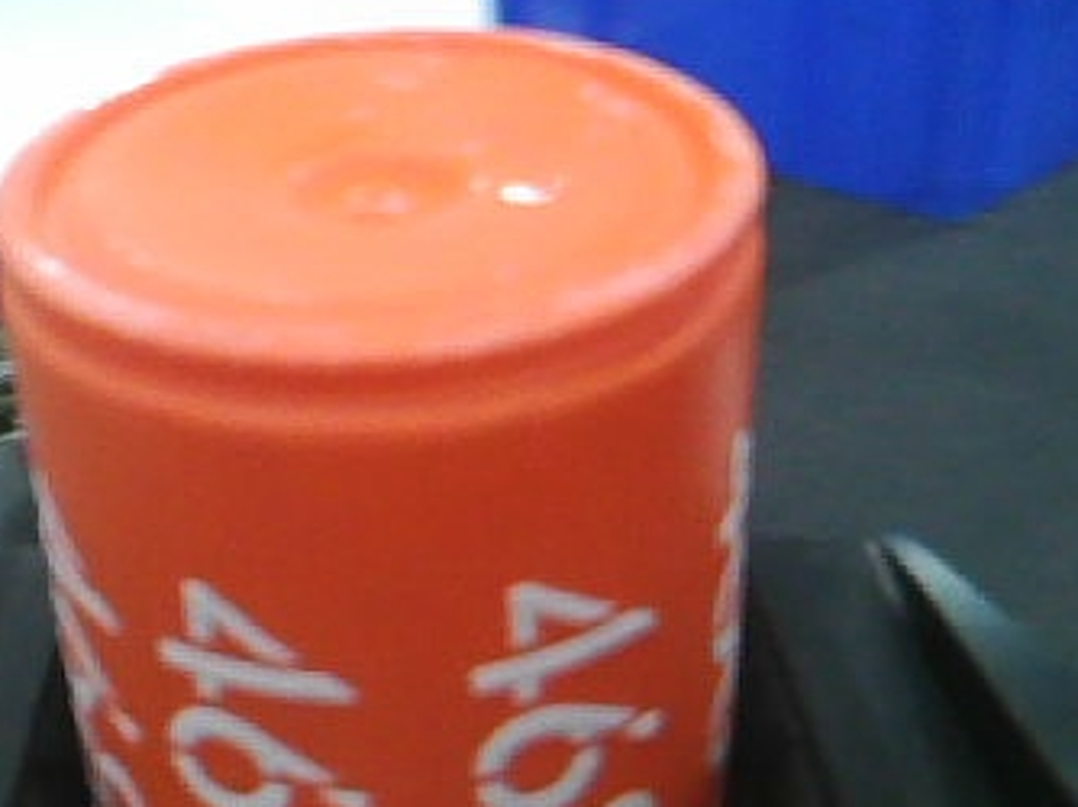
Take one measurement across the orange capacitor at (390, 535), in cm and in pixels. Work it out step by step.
True span ≈ 3.9 cm
Edges: (43, 535), (743, 535)
Apparent span = 743 - 43 = 700 px
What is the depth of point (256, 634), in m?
0.080
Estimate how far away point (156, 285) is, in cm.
8.0
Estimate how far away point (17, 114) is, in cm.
111.4
